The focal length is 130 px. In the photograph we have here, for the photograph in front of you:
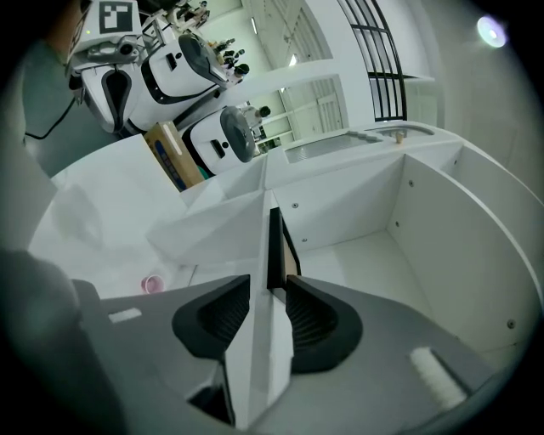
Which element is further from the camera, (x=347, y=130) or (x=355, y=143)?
(x=347, y=130)

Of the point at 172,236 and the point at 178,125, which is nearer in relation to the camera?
the point at 172,236

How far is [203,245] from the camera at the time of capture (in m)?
0.38

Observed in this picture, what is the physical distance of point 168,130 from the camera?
2.186 ft

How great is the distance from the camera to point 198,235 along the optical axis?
351mm

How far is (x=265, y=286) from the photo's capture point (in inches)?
4.62

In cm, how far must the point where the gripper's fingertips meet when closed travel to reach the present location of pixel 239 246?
28.0

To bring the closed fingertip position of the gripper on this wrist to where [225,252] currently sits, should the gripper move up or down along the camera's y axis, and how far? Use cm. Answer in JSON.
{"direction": "down", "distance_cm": 7.2}

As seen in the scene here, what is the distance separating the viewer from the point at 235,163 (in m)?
1.12

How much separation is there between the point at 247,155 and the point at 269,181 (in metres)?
1.03

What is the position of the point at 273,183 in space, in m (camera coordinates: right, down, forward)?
(0.005, -0.059, 0.242)

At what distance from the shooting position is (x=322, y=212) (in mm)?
284

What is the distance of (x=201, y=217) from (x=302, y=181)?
0.818 feet

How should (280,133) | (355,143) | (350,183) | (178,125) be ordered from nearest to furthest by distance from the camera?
(350,183)
(355,143)
(178,125)
(280,133)

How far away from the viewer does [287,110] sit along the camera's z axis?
4632 mm

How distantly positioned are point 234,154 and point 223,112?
14.49 inches

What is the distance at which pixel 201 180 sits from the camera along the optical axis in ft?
3.18

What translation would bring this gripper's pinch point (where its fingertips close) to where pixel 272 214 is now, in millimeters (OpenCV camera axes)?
(10, -53, 71)

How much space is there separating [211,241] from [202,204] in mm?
153

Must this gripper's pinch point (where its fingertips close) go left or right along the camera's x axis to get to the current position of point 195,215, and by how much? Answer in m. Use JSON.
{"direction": "left", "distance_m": 0.180}

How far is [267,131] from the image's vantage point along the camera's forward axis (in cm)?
580.3

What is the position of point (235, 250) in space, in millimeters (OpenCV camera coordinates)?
(-110, 111, 385)

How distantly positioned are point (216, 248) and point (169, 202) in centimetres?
40.8

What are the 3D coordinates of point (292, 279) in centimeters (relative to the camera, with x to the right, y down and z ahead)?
(1.8, 5.2, 9.6)

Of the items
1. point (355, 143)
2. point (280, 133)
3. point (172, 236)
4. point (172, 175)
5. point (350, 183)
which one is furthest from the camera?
point (280, 133)

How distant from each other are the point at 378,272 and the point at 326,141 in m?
0.41

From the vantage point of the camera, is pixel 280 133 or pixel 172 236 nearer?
pixel 172 236
